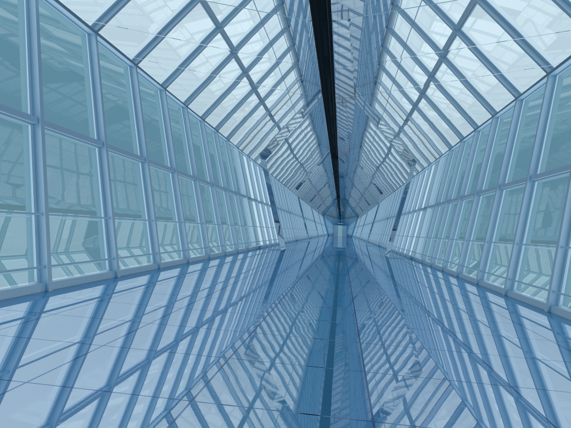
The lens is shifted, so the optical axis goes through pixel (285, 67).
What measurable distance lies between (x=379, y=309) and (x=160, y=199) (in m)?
24.7

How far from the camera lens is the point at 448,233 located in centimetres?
2743

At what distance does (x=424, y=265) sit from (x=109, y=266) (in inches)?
484

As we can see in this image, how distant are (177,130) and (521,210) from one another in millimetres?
26639

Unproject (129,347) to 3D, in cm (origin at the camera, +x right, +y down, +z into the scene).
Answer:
(-122, 219, 368)

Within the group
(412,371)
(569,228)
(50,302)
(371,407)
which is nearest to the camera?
(371,407)

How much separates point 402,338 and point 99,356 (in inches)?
112

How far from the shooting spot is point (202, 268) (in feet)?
34.0

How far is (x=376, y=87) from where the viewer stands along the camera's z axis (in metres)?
9.43

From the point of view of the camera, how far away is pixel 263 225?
21.9 metres

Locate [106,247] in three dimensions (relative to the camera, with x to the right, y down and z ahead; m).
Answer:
(-3.06, 3.08, 8.08)

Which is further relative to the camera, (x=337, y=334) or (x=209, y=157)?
(x=209, y=157)

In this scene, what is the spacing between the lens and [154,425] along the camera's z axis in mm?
2316

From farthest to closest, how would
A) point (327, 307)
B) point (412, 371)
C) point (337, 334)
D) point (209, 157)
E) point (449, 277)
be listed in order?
point (209, 157) > point (449, 277) > point (327, 307) > point (337, 334) > point (412, 371)

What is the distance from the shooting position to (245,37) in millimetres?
7520

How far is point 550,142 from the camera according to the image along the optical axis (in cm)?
2921

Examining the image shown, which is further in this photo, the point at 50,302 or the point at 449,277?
the point at 449,277

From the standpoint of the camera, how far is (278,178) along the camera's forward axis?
1358 inches

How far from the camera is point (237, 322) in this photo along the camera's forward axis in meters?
4.90

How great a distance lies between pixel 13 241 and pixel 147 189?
104ft

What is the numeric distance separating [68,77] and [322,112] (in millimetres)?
34908

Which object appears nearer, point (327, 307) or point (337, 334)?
point (337, 334)

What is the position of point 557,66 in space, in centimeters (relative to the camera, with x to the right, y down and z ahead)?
(561, -2, 975)
